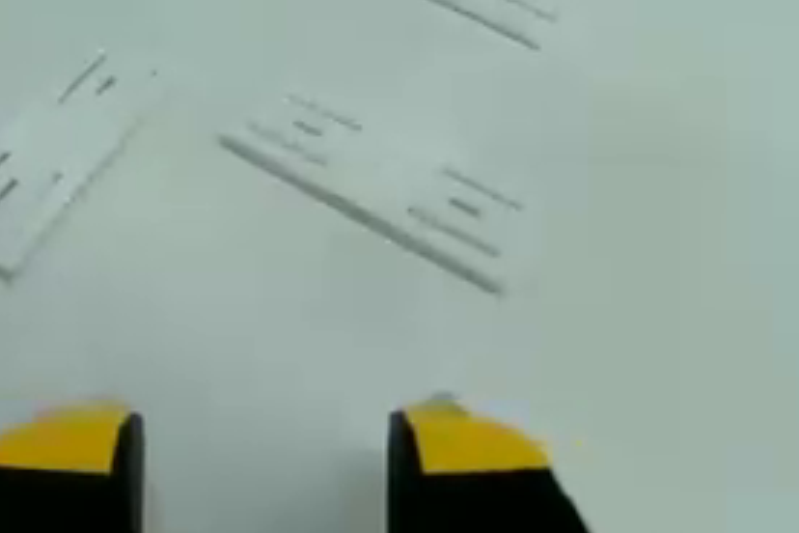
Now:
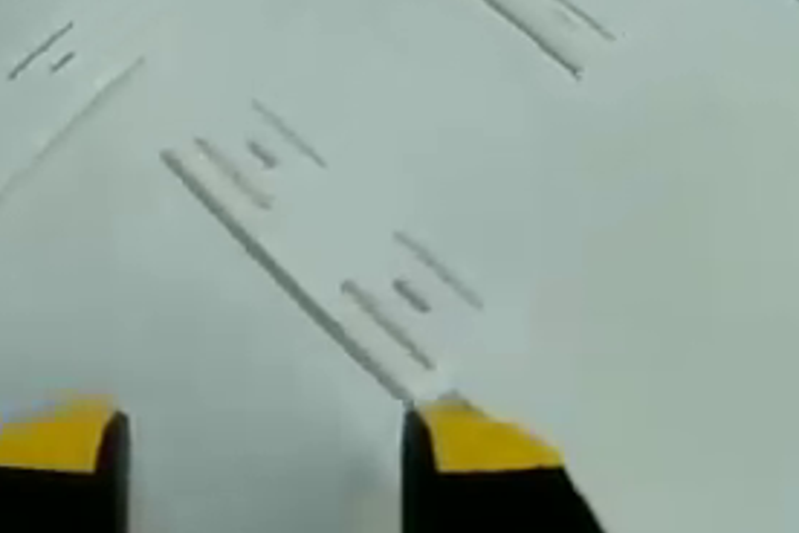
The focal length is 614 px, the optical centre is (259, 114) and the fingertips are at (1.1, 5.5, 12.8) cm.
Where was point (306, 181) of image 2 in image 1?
[351, 142]
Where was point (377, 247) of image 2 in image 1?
[428, 180]
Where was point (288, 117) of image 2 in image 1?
[320, 101]
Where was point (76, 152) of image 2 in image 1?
[141, 151]
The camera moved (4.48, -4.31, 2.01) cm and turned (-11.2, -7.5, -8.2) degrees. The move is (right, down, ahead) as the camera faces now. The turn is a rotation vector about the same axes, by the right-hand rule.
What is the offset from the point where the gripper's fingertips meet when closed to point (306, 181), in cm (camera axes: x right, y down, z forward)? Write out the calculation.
Same point in image 1: (351, 142)
Lens distortion: small
Corrected for the turn = (351, 142) rotated by (11.2, 7.5, 8.2) degrees = (440, 40)
Shift in y = 40 - 181 = -141 px
Pixels from centre = 40 - 114 = -74 px
Depth = (focal length * move down - pixels from centre * move ahead) / shift = (614 * (-4.31) - (-74) * 2.01) / (-141) = (-2646.34 - (-148.74)) / (-141) = -2497.6 / (-141) = 17.7 cm
Right of the camera = (x - centre x) * depth / focal length = (306 - 259) * 17.7 / 614 = 1.4 cm
Down from the camera = (y - centre y) * depth / focal length = (181 - 114) * 17.7 / 614 = 1.9 cm
Offset = (right, down, depth) - fingertips = (1.4, 1.9, 17.7) - (1.1, 5.5, 12.8) = (0.3, -3.6, 4.9) cm
Between the fingers? no
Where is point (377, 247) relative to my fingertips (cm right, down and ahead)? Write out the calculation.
Same point in image 1: (428, 180)
Lens distortion: small
Corrected for the turn = (428, 180) rotated by (11.2, 7.5, 8.2) degrees = (514, 90)
Shift in y = 90 - 247 = -157 px
Pixels from centre = 90 - 114 = -24 px
Depth = (focal length * move down - pixels from centre * move ahead) / shift = (614 * (-4.31) - (-24) * 2.01) / (-157) = (-2646.34 - (-48.24)) / (-157) = -2598.1 / (-157) = 16.5 cm
Right of the camera ≈ 3.3 cm
Down from the camera ≈ 3.7 cm
Offset = (right, down, depth) - fingertips = (3.3, 3.7, 16.5) - (1.1, 5.5, 12.8) = (2.2, -1.8, 3.7) cm
Between the fingers? no
